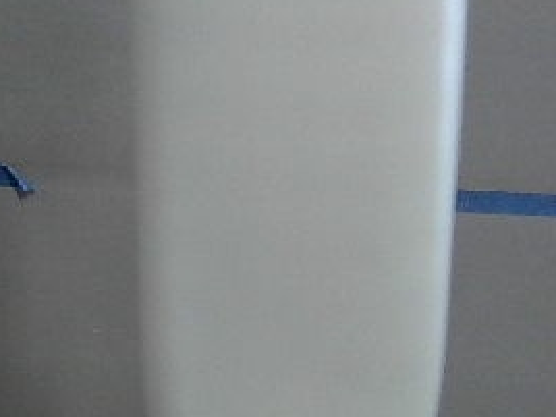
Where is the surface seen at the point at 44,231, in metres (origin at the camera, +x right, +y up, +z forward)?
(-0.099, -0.009, 0.402)

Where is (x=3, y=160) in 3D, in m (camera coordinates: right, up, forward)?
(-0.116, 0.020, 0.401)

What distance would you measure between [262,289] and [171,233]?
15mm

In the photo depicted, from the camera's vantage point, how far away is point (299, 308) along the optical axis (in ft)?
0.419

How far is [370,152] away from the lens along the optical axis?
5.16 inches

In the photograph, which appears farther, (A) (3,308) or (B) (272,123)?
(A) (3,308)

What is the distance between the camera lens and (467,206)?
439mm

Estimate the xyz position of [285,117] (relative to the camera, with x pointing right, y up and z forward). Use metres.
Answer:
(0.001, 0.012, 0.129)

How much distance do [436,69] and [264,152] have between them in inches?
1.12

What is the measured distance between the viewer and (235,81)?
0.130 metres

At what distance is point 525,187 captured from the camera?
0.445 metres

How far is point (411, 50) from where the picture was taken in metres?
0.135

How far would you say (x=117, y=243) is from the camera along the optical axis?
0.408 meters

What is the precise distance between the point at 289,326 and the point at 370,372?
13mm

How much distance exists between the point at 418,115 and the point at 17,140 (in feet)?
0.975

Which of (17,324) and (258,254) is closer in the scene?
(258,254)

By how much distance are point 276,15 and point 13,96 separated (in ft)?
0.971

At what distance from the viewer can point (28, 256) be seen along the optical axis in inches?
15.75

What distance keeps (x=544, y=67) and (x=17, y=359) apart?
10.49 inches

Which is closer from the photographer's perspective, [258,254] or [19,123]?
[258,254]

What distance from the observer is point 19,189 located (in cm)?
40.1
